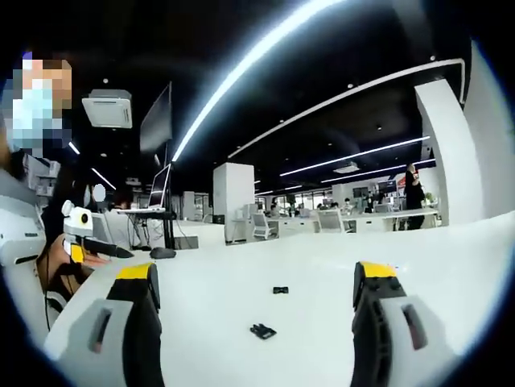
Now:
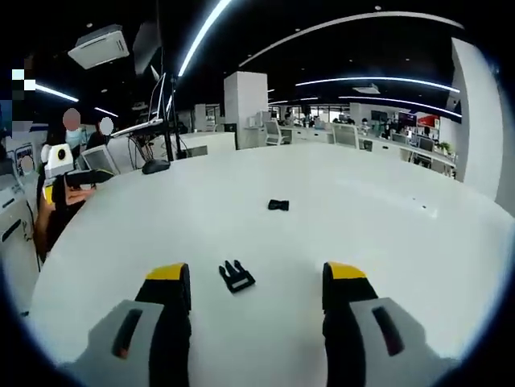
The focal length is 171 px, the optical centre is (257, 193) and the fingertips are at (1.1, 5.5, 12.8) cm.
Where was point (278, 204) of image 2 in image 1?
[279, 289]
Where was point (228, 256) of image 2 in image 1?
[252, 322]
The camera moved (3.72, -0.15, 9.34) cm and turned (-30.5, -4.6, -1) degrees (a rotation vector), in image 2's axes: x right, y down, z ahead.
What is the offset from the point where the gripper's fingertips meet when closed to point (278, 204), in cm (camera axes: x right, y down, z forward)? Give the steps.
Same point in image 1: (279, 289)
Lens distortion: too large to triangulate
Depth ~ 23.3 cm
Right of the camera = (x - centre x) * depth / focal length = (278 - 257) * 23.3 / 171 = 2.9 cm
Down from the camera = (y - centre y) * depth / focal length = (204 - 193) * 23.3 / 171 = 1.5 cm
From the fingertips = (right, down, depth) - fingertips = (2.9, 1.5, 23.3) - (1.1, 5.5, 12.8) = (1.8, -4.0, 10.5) cm
Would the fingertips close on that exact spot? no
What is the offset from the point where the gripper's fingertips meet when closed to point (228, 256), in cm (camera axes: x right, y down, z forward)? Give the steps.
Same point in image 1: (252, 322)
Lens distortion: too large to triangulate
Depth ~ 15.1 cm
Right of the camera ~ -2.7 cm
Down from the camera ~ 5.9 cm
From the fingertips = (right, down, depth) - fingertips = (-2.7, 5.9, 15.1) - (1.1, 5.5, 12.8) = (-3.8, 0.4, 2.3) cm
Would the fingertips close on that exact spot? no
